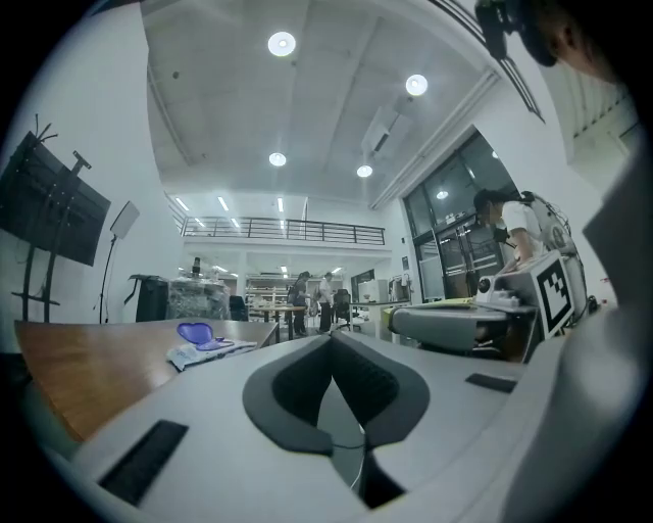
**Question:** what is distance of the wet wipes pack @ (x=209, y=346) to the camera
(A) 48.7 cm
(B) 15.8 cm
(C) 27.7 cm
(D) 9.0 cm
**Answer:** (C) 27.7 cm

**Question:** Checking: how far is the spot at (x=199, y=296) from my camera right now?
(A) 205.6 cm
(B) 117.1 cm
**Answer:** (B) 117.1 cm

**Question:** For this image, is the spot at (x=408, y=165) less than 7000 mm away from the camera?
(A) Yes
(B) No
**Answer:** (A) Yes

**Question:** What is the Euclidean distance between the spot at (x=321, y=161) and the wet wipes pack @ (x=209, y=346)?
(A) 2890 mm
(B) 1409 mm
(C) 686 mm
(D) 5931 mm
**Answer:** (D) 5931 mm

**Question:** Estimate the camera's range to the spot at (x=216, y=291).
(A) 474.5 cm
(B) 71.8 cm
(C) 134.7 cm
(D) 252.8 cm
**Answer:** (C) 134.7 cm

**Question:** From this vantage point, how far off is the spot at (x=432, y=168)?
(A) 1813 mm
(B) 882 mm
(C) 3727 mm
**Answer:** (C) 3727 mm

